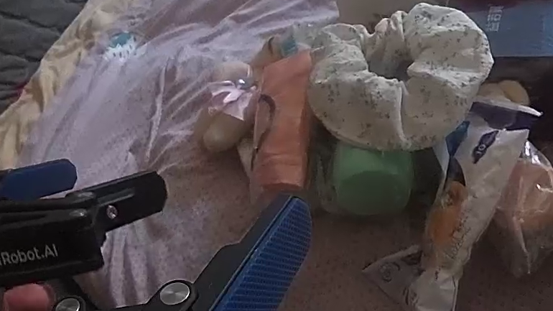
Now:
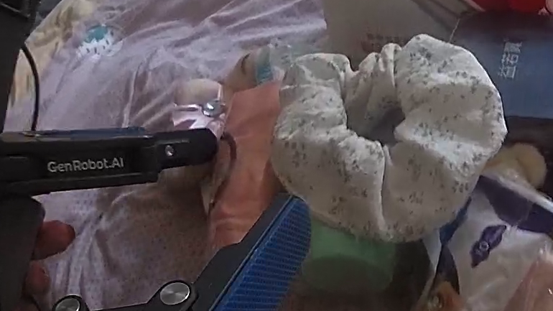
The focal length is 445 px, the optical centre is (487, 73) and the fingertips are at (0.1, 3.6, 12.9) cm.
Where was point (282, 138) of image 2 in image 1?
[318, 83]
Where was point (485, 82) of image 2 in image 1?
[475, 28]
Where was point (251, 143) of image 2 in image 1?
[286, 98]
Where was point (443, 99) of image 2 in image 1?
[443, 44]
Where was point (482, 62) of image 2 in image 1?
[472, 18]
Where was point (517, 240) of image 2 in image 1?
[506, 137]
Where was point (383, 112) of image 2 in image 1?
[396, 63]
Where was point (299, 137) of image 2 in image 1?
[333, 79]
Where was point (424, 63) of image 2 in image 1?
[426, 21]
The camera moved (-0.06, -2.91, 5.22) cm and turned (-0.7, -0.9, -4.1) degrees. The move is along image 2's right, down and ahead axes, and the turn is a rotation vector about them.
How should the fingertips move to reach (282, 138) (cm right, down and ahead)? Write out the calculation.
Same point in image 1: (318, 83)
Lens distortion: too large to triangulate
Estimated depth ≈ 16.0 cm
Right of the camera ≈ -8.0 cm
Down from the camera ≈ 2.6 cm
Offset = (right, down, depth) − fingertips = (-8.0, 2.6, 16.0) − (0.1, 3.6, 12.9) = (-8.1, -1.0, 3.1) cm
Would closing now pinch that exact spot? no
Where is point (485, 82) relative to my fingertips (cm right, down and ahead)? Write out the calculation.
Same point in image 1: (475, 28)
Lens distortion: small
Corrected for the turn = (475, 28) rotated by (0.7, 0.9, 4.1) degrees = (485, 22)
Disparity in y = 22 − 82 = -60 px
Pixels from centre = 22 − 73 = -51 px
Depth = (focal length × move down − pixels from centre × move ahead) / disparity = (445 × (-2.91) − (-51) × 5.22) / (-60) = (-1294.95 − (-266.22)) / (-60) = -1028.73 / (-60) = 17.1 cm
Right of the camera = (x − centre x) × depth / focal length = (485 − 487) × 17.1 / 445 = -0.1 cm
Down from the camera = (y − centre y) × depth / focal length = (82 − 73) × 17.1 / 445 = 0.3 cm
Offset = (right, down, depth) − fingertips = (-0.1, 0.3, 17.1) − (0.1, 3.6, 12.9) = (-0.2, -3.3, 4.2) cm
Would closing now pinch that exact spot? no
